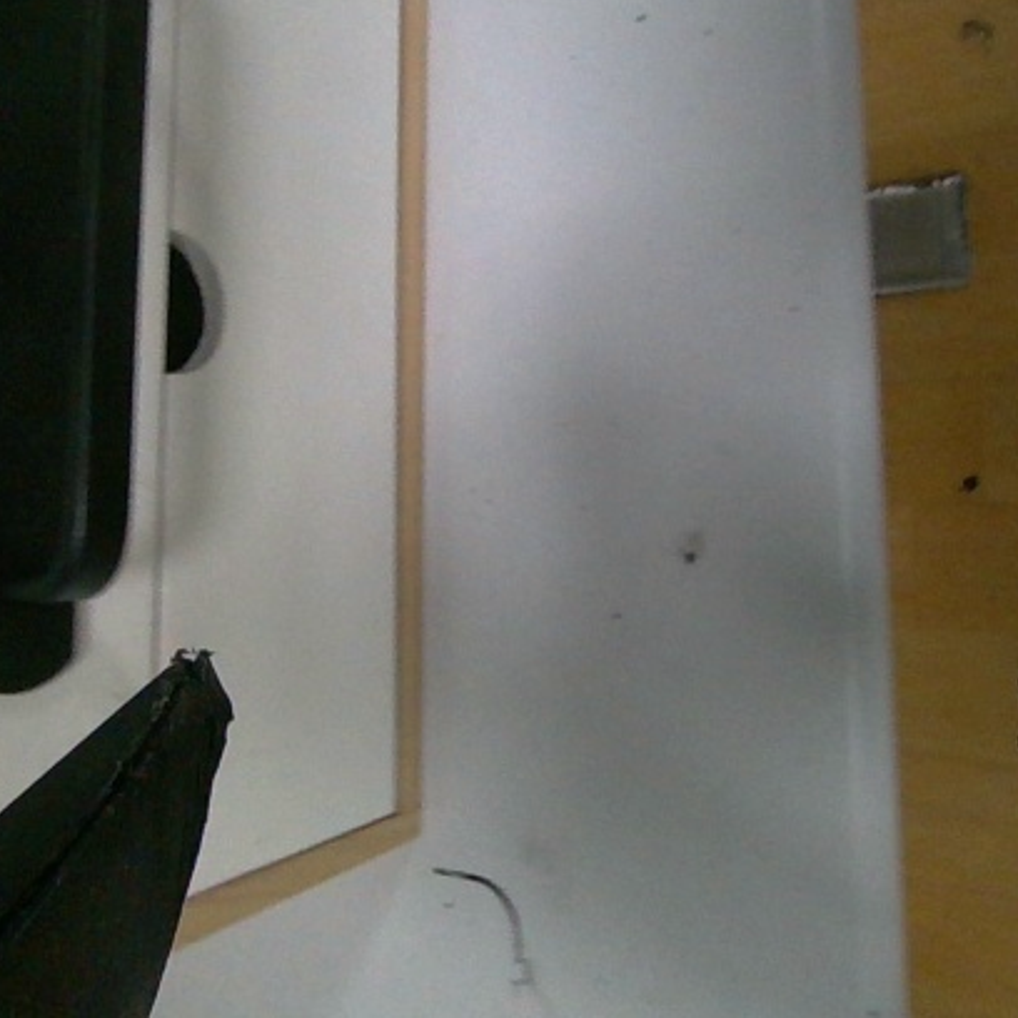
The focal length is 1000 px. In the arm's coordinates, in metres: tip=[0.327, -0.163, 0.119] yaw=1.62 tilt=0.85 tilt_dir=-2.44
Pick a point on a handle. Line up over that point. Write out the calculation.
Handle: at (56, 270)
Going straight down, the gripper lands at: (948, 591)
Offset right in the image ≈ -0.151 m
Offset up in the image ≈ 0.068 m
Image right, in the arm's axes = (cos(yaw), sin(yaw)) = (cos(1.62), sin(1.62)) = (-0.049, 0.999)
Image up, in the arm's axes = (-sin(yaw), cos(yaw)) = (-0.999, -0.049)
Move = offset right × image right + offset up × image up = -0.151 × (-0.049, 0.999) + 0.068 × (-0.999, -0.049) = (-0.061, -0.154) m
Target = tip + move = (0.327, -0.163) + (-0.061, -0.154) = (0.266, -0.317) m
Length of the move = √((-0.061)² + (-0.154)²) = 0.166 m
Lined up to begin with (within 0.02 m)? 0.166 ≥ 0.02, so no
